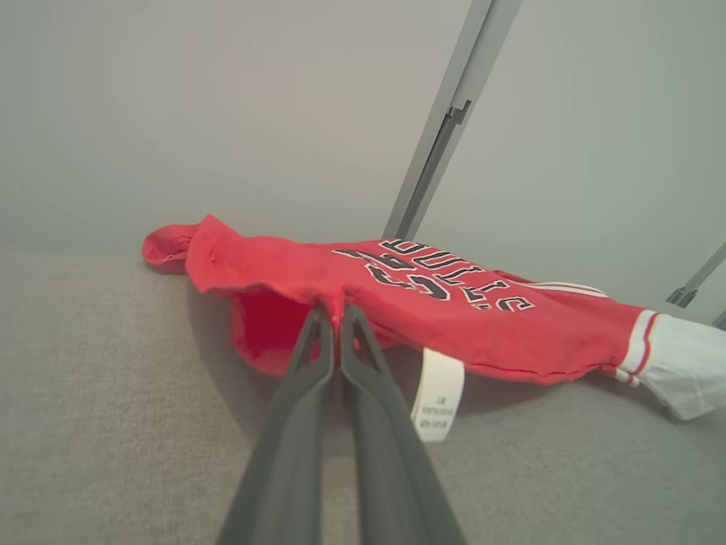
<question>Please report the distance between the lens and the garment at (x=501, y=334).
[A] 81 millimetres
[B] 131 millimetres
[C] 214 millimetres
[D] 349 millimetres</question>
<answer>[C]</answer>
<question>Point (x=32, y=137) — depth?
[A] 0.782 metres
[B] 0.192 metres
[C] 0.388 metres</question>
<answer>[C]</answer>
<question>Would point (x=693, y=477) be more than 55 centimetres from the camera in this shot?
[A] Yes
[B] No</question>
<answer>[B]</answer>
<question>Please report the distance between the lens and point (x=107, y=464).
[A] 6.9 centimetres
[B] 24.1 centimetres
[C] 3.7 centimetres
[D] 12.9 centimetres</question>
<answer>[D]</answer>
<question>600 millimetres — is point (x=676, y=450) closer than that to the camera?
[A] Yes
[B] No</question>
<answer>[A]</answer>
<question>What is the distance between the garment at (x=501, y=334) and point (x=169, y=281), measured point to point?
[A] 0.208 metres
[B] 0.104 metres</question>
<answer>[A]</answer>
